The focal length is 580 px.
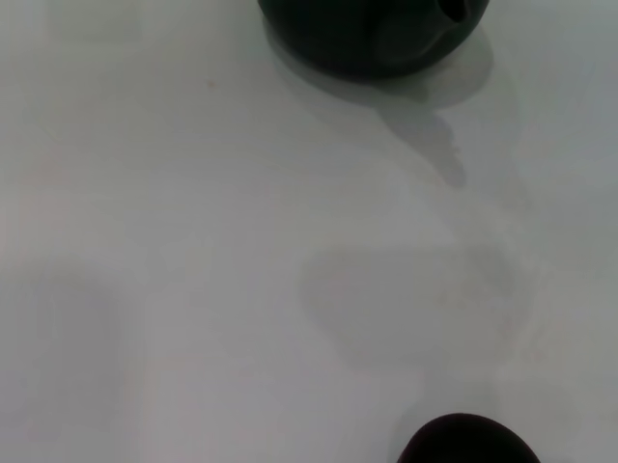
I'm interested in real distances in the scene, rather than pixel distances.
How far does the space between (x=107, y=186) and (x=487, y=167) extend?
0.632 ft

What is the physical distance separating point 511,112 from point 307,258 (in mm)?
163

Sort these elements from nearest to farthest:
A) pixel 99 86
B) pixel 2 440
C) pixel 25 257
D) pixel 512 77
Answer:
pixel 2 440 → pixel 25 257 → pixel 99 86 → pixel 512 77

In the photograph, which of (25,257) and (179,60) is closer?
(25,257)

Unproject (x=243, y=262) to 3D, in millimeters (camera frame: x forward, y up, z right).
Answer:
(258, -13, -32)

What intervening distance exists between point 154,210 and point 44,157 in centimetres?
5.8

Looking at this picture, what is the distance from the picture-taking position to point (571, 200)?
1.018 ft

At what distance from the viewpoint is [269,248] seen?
26.4 centimetres

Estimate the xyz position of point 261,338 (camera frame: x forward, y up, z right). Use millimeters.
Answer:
(239, -43, -22)

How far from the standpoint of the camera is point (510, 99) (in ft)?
1.140

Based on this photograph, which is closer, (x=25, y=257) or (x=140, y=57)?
(x=25, y=257)

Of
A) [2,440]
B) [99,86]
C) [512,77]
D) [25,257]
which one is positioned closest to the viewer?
[2,440]

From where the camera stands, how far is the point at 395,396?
234 mm

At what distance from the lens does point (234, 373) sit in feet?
0.753

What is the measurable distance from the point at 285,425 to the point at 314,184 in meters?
0.119

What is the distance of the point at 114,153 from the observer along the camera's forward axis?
11.03 inches

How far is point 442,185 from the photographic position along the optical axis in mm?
302

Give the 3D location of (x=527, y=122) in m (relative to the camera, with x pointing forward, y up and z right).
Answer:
(0.339, 0.064, 0.122)

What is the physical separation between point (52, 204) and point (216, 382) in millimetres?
110

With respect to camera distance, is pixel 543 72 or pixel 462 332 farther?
pixel 543 72

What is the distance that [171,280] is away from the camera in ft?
0.813

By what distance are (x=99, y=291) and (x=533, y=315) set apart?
0.618 feet

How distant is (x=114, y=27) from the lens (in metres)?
0.329
